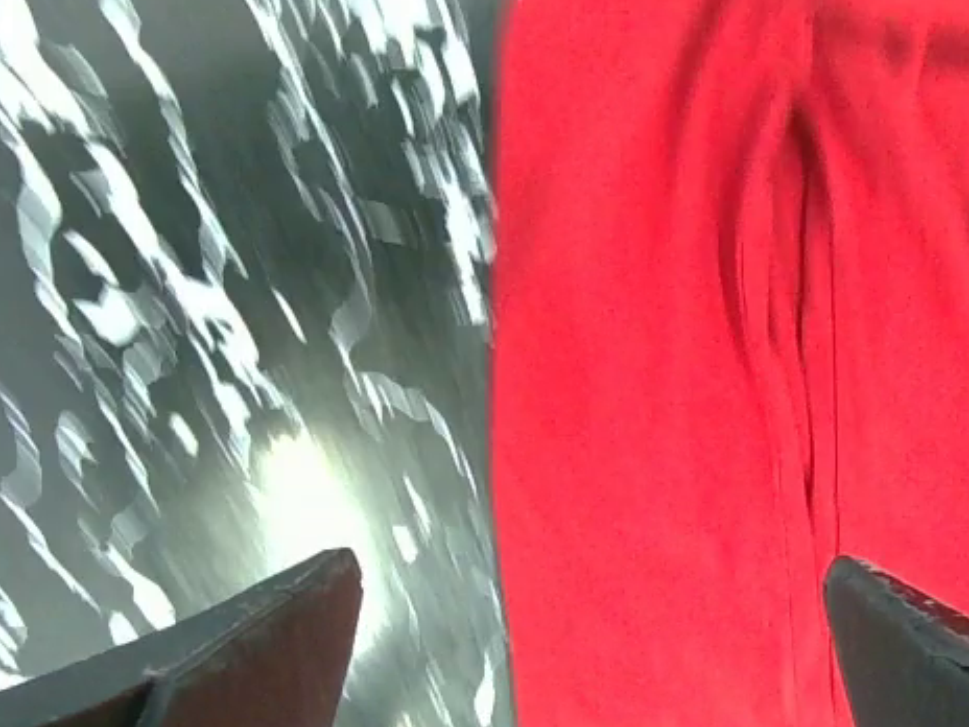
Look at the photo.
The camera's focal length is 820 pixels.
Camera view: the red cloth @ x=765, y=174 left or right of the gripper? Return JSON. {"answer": "right"}
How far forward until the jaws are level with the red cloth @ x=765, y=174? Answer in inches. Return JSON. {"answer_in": 7.5}
